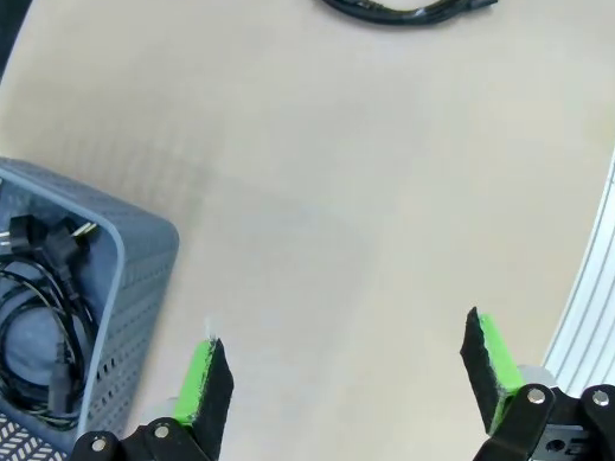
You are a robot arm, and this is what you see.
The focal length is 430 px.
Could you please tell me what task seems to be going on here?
Putting cables into a basket
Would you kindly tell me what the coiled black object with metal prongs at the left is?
It is a power cable with a plug.
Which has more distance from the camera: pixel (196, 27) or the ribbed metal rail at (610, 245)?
the ribbed metal rail at (610, 245)
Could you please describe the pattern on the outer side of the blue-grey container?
Rows of small slanted holes
